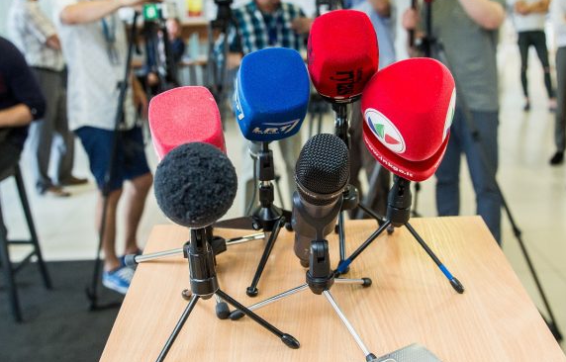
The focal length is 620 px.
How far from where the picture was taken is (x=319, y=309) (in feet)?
3.63

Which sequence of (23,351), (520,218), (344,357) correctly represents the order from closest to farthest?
(344,357), (23,351), (520,218)

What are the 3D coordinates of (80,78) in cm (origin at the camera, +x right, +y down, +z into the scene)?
(-80, -41, 247)

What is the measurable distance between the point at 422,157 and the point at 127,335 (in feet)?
1.87

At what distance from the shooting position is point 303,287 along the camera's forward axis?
1.14 meters

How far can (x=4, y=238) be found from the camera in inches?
103

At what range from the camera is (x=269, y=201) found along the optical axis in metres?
1.20

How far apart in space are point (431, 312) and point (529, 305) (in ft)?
0.57

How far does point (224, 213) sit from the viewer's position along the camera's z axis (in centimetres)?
90

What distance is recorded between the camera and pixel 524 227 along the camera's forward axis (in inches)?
130

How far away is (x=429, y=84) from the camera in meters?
0.99

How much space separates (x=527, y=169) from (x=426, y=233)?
11.1 feet

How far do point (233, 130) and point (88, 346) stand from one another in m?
3.67

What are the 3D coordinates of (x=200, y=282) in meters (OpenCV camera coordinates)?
(-0.13, 0.15, 0.97)

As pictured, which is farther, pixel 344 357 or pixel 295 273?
pixel 295 273

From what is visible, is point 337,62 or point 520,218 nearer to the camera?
point 337,62

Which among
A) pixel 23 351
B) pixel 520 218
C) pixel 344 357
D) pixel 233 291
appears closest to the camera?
pixel 344 357

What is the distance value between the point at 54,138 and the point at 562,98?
389cm

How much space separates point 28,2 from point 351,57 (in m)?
3.53

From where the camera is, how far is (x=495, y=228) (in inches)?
95.1

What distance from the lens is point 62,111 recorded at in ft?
14.4

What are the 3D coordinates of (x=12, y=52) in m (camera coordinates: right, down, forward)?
(-1.11, -0.53, 2.60)
